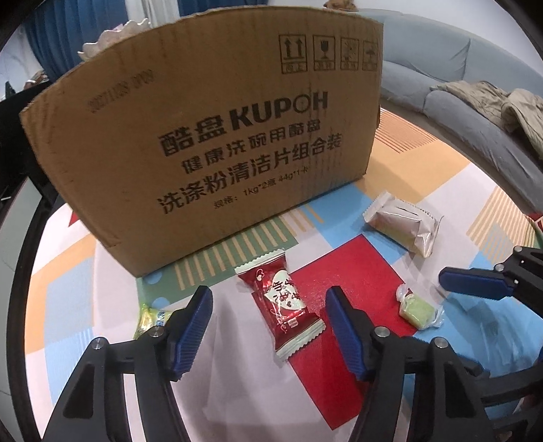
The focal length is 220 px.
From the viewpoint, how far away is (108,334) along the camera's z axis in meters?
0.12

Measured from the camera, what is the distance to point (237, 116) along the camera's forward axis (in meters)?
0.10

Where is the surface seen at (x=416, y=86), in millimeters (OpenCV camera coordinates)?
(580, -552, 597)

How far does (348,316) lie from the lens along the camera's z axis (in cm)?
8.4

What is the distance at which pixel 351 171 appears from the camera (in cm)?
18.4

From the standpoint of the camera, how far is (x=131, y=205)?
4.13 inches

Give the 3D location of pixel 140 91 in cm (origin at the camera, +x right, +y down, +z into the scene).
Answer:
(-5.8, -5.9, 7.1)

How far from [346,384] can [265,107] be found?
0.535ft

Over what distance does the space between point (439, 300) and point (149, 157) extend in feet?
0.68

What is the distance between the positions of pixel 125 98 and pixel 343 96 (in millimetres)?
129

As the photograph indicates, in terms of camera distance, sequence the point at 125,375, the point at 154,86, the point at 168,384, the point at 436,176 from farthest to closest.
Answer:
1. the point at 436,176
2. the point at 125,375
3. the point at 154,86
4. the point at 168,384

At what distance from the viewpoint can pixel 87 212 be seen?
0.295ft

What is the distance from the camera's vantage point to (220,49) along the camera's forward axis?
75 millimetres

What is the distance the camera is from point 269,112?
0.11 metres

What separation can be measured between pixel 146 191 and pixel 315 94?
0.11 meters

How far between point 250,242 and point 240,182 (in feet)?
0.17

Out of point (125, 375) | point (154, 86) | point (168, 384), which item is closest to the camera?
point (168, 384)

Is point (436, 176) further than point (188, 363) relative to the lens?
Yes

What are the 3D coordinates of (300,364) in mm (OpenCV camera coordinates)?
(17, 83, 105)

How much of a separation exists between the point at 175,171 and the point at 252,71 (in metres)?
0.07

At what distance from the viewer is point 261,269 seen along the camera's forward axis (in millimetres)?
130

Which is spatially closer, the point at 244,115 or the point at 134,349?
the point at 134,349

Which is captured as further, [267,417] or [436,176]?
[436,176]
